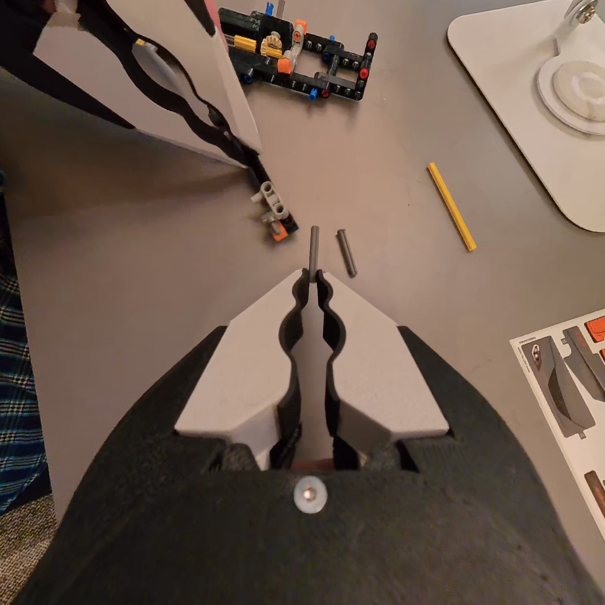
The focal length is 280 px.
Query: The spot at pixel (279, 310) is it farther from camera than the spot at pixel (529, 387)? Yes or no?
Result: No.
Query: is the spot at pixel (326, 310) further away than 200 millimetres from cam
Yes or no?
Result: No.
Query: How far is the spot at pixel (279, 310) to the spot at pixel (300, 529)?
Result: Around 66 millimetres.
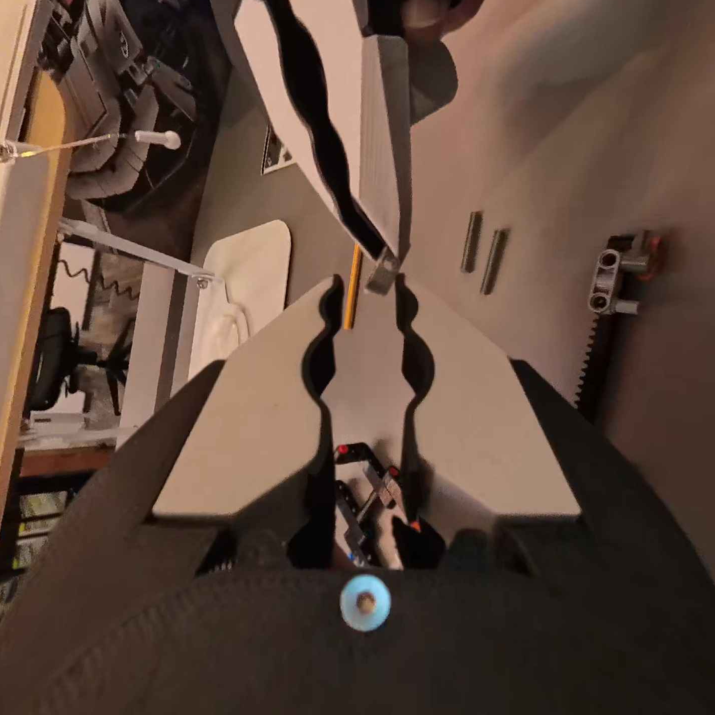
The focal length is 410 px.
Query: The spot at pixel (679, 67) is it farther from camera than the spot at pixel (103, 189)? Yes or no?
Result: No.
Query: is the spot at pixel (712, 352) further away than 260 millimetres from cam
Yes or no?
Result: No.
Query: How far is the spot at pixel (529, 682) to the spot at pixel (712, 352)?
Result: Around 139 millimetres.
